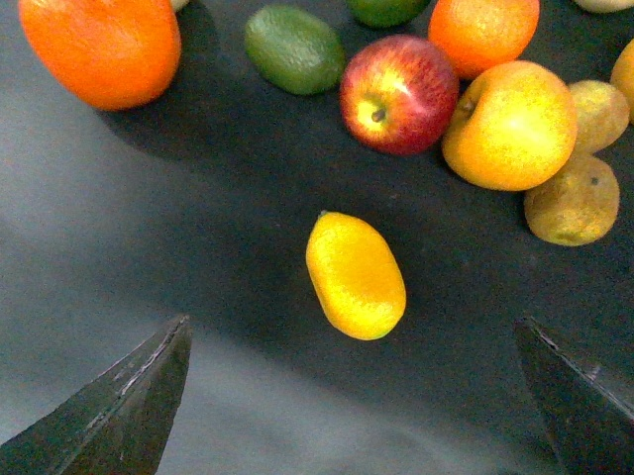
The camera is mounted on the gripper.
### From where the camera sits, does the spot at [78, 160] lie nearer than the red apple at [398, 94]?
No.

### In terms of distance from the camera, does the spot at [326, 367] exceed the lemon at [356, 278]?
Yes.

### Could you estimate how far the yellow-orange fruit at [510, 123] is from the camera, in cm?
22.9 centimeters.

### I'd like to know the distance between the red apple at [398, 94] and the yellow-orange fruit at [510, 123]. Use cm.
6.8 centimeters.

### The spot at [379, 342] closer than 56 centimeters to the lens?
Yes.

